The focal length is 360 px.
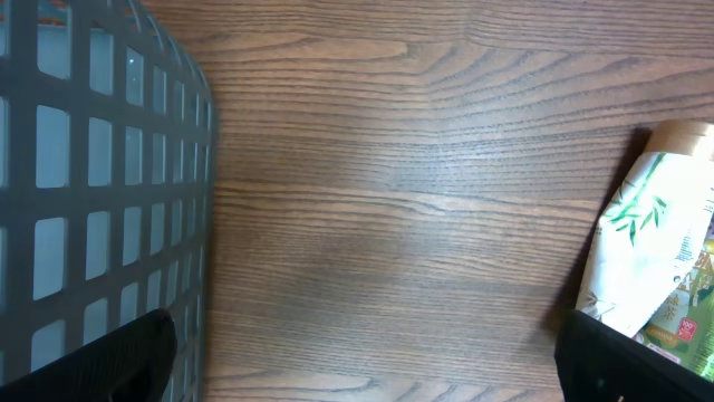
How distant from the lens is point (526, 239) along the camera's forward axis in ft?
0.989

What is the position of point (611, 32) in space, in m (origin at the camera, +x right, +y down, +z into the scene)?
(0.205, -0.137, 0.290)

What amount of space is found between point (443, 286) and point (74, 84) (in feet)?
0.897

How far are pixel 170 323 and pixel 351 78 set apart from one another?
9.81 inches

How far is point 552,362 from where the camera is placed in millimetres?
87

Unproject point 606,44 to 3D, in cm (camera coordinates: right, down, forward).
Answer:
(20.0, -12.8, 29.0)

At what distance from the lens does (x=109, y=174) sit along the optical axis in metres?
0.151

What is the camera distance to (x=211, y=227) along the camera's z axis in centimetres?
30.8

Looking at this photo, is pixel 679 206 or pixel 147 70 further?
pixel 679 206

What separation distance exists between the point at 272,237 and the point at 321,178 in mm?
66

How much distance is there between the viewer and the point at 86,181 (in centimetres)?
13.7

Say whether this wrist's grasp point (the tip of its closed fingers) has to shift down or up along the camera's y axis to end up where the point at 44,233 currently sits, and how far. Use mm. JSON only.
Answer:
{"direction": "up", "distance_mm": 23}

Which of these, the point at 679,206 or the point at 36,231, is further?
the point at 679,206

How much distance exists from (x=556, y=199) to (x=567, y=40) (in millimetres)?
129

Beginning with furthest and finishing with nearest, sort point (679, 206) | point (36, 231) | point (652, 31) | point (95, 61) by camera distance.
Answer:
point (652, 31), point (679, 206), point (95, 61), point (36, 231)

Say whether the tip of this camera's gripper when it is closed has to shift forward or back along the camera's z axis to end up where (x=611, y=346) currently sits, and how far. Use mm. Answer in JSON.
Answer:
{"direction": "back", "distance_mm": 23}

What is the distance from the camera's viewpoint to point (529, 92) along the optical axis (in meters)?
0.295

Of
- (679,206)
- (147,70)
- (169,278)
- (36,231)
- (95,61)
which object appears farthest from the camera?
(679,206)

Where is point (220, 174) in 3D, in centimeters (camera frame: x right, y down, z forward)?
(-11.8, -2.4, 30.9)

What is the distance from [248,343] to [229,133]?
0.183 metres

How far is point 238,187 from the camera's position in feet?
1.012

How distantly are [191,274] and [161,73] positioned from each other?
14.1cm

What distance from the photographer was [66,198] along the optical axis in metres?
0.127

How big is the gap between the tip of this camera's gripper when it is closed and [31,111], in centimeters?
11.8

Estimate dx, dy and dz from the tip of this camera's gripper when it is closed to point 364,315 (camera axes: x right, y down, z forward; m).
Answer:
(0.006, 0.063, 0.216)

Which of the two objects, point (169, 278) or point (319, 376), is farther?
point (319, 376)

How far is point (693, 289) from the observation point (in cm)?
26.1
